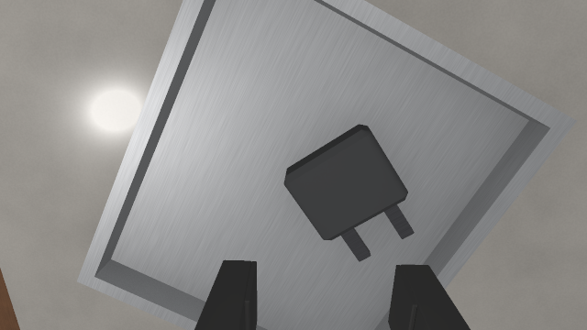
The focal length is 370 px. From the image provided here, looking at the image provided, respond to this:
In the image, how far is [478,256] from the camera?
7.15 inches

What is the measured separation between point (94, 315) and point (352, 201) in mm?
159

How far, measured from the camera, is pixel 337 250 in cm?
18.1

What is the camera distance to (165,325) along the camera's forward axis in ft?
0.671

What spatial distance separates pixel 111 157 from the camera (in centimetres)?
17.5

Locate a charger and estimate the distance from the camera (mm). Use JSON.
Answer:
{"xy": [348, 188], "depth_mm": 154}

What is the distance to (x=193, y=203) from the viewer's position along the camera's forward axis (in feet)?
0.581

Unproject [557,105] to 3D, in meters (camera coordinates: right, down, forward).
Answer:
(0.112, -0.025, 0.158)

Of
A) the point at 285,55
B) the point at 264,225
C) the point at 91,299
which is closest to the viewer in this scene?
the point at 285,55

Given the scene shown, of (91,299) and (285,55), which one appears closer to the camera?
(285,55)

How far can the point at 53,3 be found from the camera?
155 millimetres

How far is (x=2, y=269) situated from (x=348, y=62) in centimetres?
20.8

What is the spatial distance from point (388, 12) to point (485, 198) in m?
0.088

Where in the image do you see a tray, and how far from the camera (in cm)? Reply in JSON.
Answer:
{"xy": [276, 112], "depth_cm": 16.1}

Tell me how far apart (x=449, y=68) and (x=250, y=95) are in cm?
8.0

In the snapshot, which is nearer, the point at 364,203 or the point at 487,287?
the point at 364,203

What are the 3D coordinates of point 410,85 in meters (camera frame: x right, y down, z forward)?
(0.049, -0.033, 0.155)

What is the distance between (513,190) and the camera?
151mm

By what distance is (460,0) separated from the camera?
0.482ft
